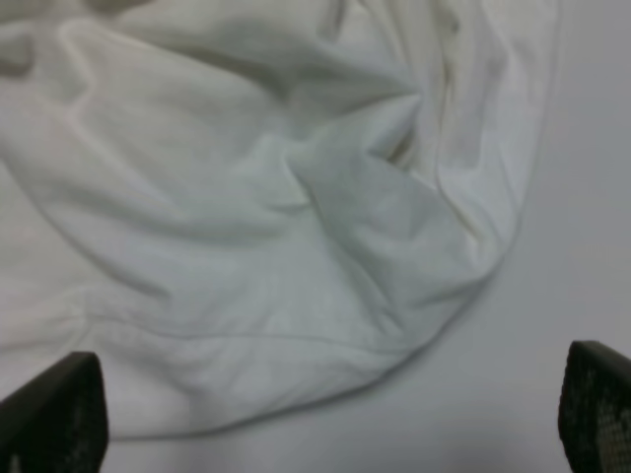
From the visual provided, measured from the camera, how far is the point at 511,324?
216 mm

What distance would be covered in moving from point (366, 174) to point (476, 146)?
0.04 m

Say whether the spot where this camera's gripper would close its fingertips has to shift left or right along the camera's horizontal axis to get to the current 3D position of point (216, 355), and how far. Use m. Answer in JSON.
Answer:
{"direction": "left", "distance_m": 0.036}

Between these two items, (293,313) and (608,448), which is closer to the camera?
(608,448)

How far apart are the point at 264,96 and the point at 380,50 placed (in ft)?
0.12

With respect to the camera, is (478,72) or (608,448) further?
(478,72)

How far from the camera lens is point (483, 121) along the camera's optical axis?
197mm

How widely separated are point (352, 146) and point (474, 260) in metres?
0.06

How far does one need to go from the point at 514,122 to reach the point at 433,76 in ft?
0.11

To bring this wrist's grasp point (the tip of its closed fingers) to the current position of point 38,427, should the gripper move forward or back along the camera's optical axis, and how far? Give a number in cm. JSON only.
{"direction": "back", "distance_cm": 2.7}

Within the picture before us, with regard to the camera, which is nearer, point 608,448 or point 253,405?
point 608,448

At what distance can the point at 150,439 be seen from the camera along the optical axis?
19.5 centimetres

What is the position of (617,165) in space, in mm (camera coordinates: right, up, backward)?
(111, 28, -219)

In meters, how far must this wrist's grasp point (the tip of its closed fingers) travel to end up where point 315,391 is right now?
0.08

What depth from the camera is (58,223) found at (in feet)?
0.60

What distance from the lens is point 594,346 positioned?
0.374 feet

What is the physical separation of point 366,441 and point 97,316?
0.330 ft

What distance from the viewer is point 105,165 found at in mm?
176

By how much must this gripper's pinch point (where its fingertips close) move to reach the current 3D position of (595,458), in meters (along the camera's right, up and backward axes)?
(0.046, -0.009, 0.011)

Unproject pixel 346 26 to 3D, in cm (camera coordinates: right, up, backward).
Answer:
(1.0, 6.3, -17.5)

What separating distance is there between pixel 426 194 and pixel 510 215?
3.9cm

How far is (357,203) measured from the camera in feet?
0.61

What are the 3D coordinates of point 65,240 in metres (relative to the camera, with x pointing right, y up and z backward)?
(-0.078, 0.000, -0.187)

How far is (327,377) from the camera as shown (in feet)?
0.65

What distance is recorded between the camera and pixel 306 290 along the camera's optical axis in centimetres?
19.2
